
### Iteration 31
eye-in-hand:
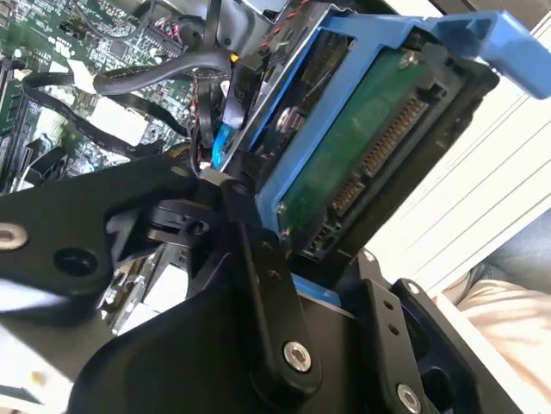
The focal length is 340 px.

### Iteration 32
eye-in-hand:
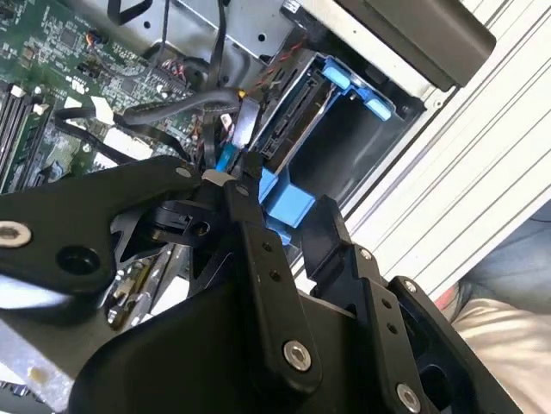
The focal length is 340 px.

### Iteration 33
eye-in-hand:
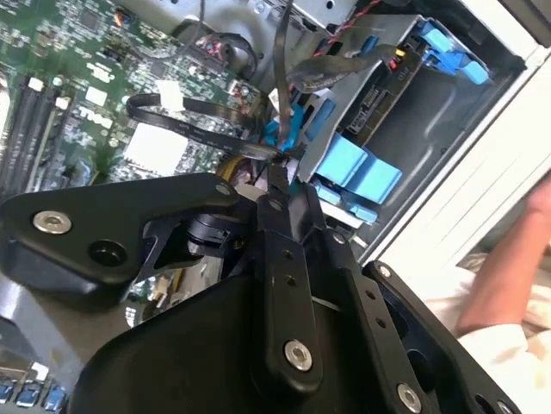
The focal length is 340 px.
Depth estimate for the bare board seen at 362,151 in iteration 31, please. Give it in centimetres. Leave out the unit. 9.5
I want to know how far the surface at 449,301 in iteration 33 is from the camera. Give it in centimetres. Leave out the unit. 52.4
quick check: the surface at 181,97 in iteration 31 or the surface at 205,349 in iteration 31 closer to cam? surface at 205,349 in iteration 31
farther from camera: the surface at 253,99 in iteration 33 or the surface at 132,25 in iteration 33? surface at 253,99 in iteration 33
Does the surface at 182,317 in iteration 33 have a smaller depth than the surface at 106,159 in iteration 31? yes
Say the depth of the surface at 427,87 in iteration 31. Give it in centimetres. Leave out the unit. 8.4
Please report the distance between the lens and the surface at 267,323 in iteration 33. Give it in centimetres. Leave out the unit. 6.8
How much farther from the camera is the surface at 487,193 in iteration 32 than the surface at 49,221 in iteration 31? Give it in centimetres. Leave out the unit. 33.9
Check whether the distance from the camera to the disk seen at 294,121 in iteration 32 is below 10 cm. no
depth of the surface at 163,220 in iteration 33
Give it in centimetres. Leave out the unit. 8.8
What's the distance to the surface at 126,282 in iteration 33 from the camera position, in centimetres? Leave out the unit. 6.6
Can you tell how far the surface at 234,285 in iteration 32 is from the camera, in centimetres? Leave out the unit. 8.3
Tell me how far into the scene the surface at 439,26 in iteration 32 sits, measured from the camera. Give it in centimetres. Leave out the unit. 16.8
